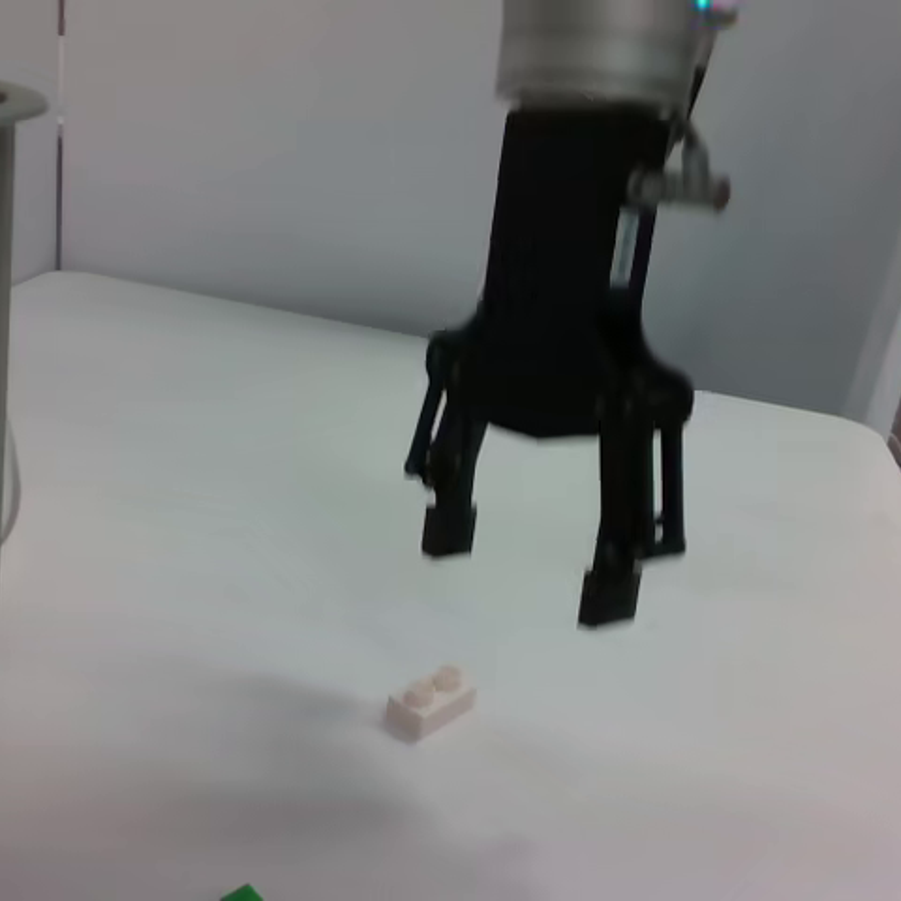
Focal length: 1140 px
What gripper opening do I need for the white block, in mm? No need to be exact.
17 mm
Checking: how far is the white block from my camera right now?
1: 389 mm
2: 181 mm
1
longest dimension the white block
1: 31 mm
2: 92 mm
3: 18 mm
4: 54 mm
1
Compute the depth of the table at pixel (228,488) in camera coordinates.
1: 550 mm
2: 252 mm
1
